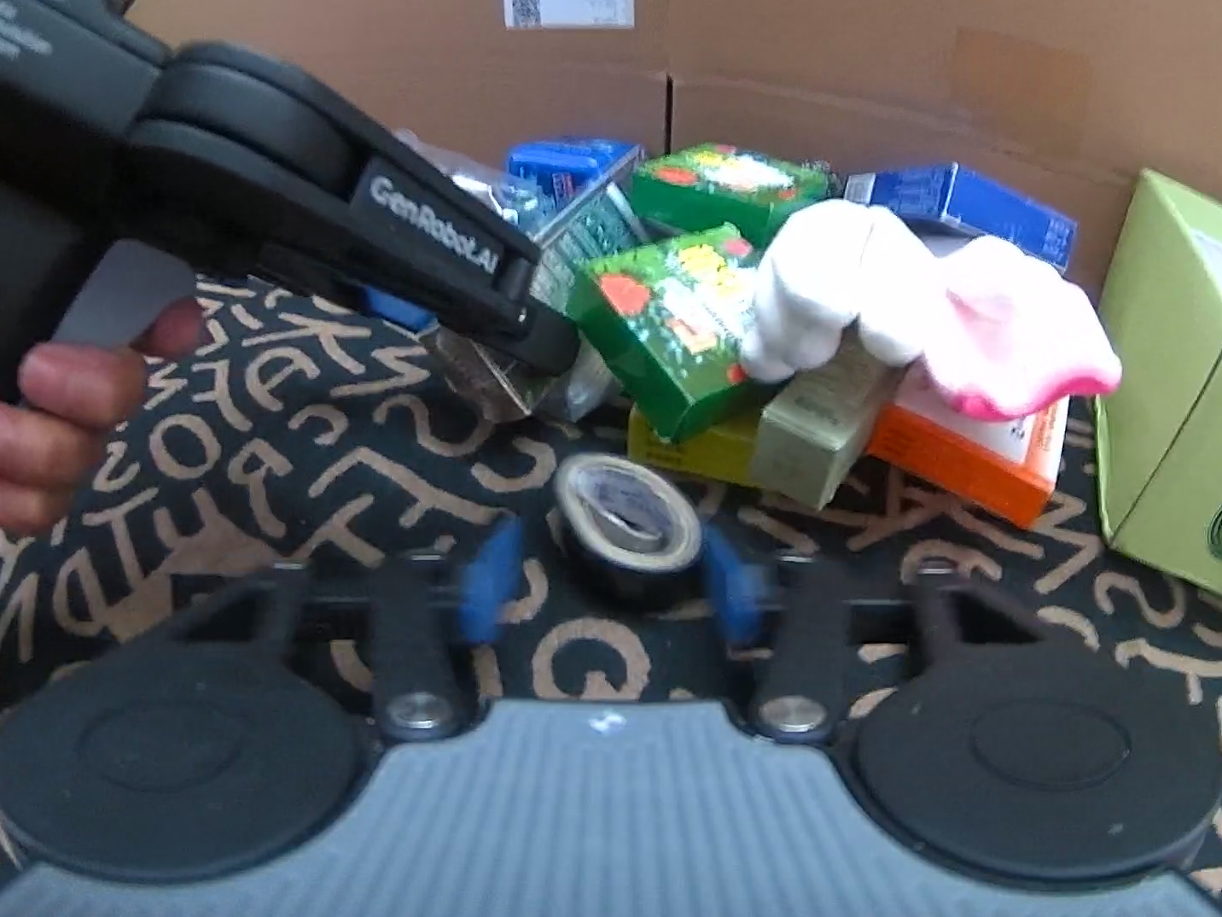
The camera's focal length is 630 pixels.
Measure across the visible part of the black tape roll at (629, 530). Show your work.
Physical size ≈ 3.9 cm
Edge pixels: (628, 460), (628, 607)
Size in pixels = 607 − 460 = 147 px
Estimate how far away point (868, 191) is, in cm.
23.7
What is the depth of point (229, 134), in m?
0.073
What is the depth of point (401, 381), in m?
0.228
